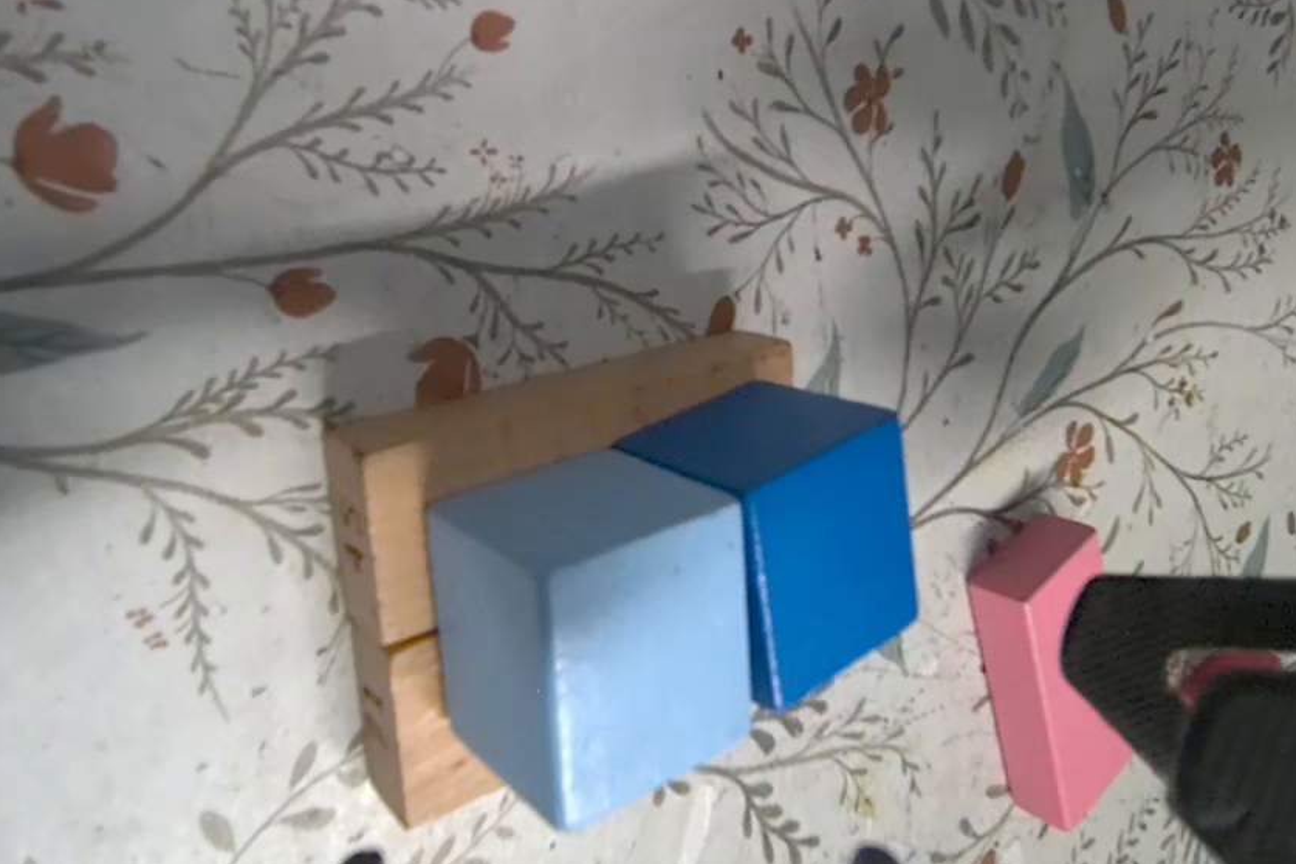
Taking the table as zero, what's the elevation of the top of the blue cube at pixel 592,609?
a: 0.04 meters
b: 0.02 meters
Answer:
a: 0.04 meters
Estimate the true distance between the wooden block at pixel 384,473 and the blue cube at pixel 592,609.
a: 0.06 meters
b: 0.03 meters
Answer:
b: 0.03 meters
